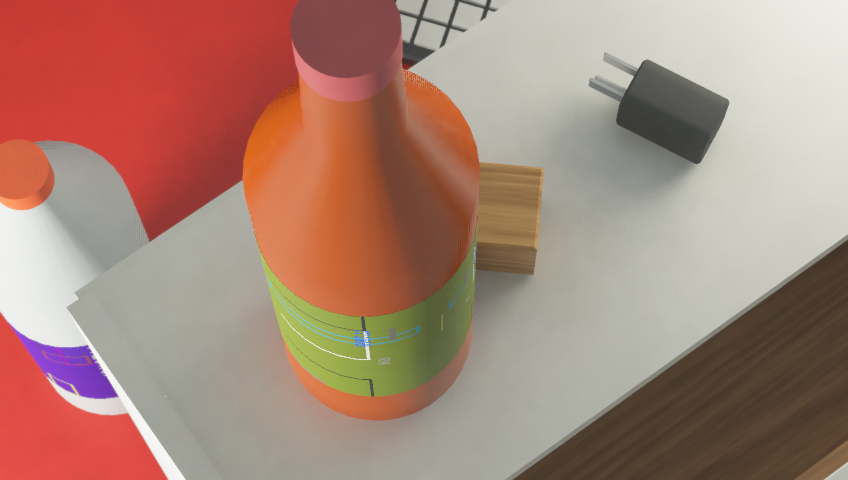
Tell me the distance between the camera and the bottle at pixel (x=365, y=215). Give it in centimetres. A rough figure will do. Say it as you would aloud. sixty-five centimetres
distance from the bottle at pixel (x=365, y=215) to the charger at pixel (x=665, y=107), in centimetres? A rough figure will do. Say it as you would aloud. twenty-four centimetres
What's the depth to the cube at pixel (x=508, y=217), in centimetres? A rough figure will do. Say it as you would aloud. eighty-four centimetres
Is the charger at pixel (x=665, y=107) nearer the camera than the point at (x=79, y=379) is? (yes/no) yes
If you measured from the camera, how much farther would the point at (x=200, y=77) be than the point at (x=566, y=330), in centimetres? A rough figure will do. Say it as you would aloud. forty-nine centimetres
Please compute the straight-line distance between the point at (x=200, y=77) and the cube at pixel (x=508, y=217). Give it in centimetres. A rough figure will do. Say it as you would aloud. fifty-five centimetres
Tell me how far into the scene the point at (x=549, y=366) sits, measured from the camera. Give it in centimetres. A rough figure will do. Say it as you would aloud. eighty-six centimetres
